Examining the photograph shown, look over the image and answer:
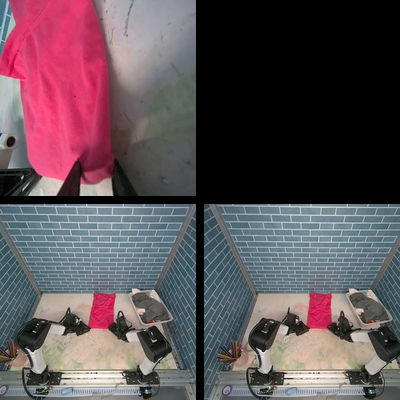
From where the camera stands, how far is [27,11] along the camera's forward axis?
0.153 m

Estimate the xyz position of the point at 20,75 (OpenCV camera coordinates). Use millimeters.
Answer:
(-134, -36, 187)

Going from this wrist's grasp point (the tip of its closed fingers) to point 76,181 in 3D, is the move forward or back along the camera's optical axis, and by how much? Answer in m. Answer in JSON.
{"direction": "back", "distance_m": 0.018}

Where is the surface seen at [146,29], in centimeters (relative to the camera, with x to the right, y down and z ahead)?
(3.3, -4.4, 7.9)

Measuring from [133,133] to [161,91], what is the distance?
3.4 centimetres

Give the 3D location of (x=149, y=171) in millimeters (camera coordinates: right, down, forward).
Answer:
(35, 48, 76)

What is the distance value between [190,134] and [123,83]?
5.0cm

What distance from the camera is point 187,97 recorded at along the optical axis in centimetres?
6.4

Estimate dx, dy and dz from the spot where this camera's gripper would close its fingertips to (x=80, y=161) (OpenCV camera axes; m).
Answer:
(-0.012, -0.002, 0.001)

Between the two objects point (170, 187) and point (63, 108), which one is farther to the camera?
point (63, 108)

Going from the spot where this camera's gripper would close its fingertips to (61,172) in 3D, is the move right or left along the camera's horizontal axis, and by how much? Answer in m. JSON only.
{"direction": "left", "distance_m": 0.036}

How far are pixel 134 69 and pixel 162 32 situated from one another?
2.6 cm

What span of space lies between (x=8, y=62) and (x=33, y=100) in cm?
9.3

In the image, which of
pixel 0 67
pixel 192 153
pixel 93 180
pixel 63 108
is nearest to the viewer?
pixel 192 153

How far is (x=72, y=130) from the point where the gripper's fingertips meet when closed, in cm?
3.4

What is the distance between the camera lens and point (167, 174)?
0.069 m

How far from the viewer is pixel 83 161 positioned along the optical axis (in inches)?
3.66

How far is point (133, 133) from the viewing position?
8.3 cm

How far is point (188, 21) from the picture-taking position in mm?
65

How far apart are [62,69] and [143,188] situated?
119 mm

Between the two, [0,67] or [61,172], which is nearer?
[61,172]

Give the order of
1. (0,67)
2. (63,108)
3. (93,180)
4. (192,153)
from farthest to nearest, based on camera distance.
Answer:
(0,67), (63,108), (93,180), (192,153)

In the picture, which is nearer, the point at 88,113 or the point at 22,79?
the point at 88,113

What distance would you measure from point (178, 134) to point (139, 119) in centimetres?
2.3

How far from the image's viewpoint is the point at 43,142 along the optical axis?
0.132m

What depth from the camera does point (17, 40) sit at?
16.8 cm

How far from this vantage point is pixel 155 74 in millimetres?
75
